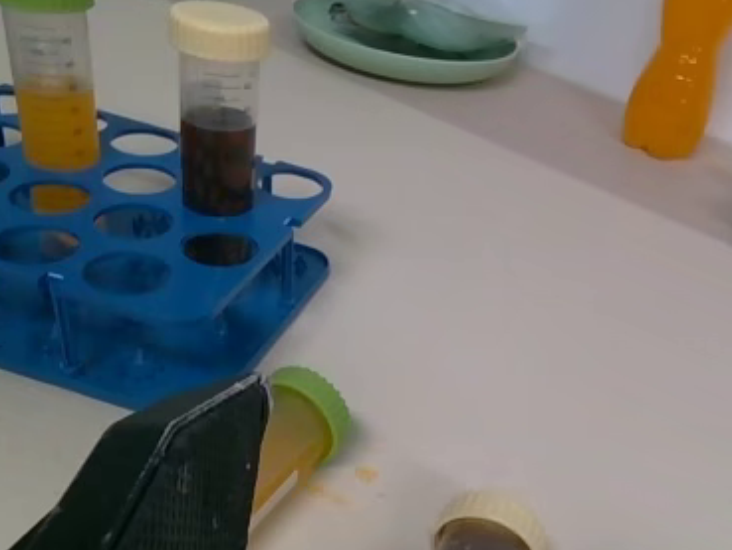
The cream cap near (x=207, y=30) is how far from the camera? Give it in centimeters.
26.6 centimeters
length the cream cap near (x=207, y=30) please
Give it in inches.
1.4 inches
